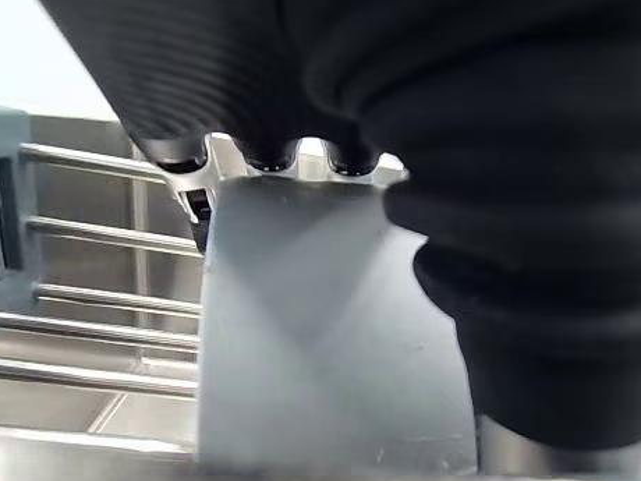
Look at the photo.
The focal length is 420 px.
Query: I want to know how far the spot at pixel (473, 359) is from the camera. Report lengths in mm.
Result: 65mm
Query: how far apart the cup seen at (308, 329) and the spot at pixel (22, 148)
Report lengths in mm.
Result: 169mm
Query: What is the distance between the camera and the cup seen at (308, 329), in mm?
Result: 101mm
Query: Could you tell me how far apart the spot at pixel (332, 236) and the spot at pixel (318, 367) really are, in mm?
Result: 33mm
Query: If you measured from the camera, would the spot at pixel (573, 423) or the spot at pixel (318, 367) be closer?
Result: the spot at pixel (573, 423)
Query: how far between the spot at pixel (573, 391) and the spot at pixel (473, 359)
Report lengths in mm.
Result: 15mm
